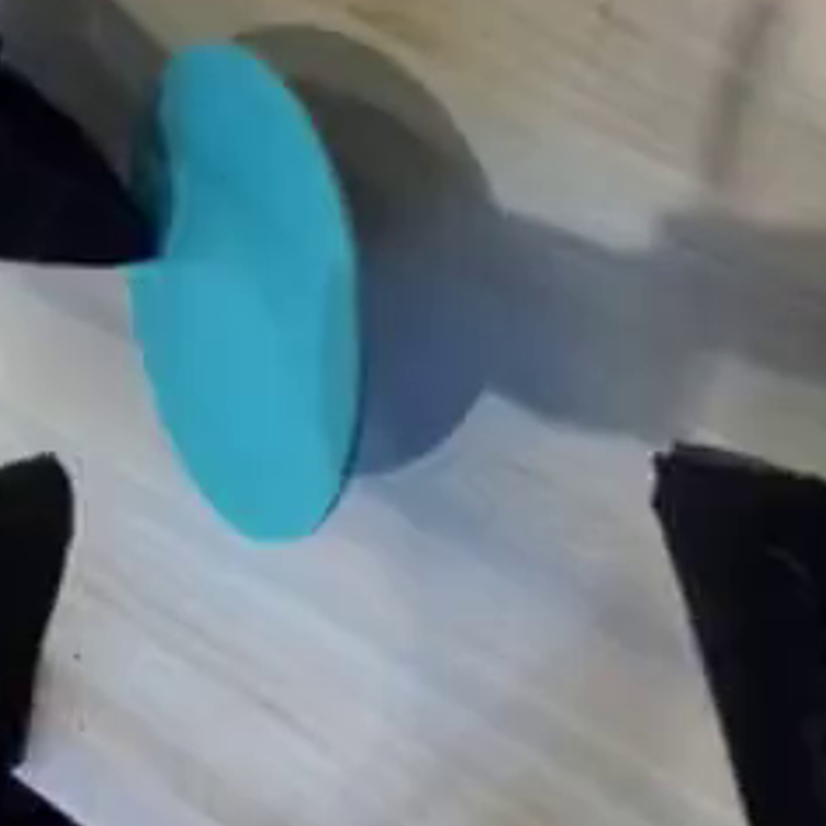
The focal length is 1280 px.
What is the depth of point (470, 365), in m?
0.30
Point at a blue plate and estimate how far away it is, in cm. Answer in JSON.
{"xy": [243, 299], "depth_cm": 29.4}
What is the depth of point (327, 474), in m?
0.27
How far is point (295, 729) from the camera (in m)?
0.38
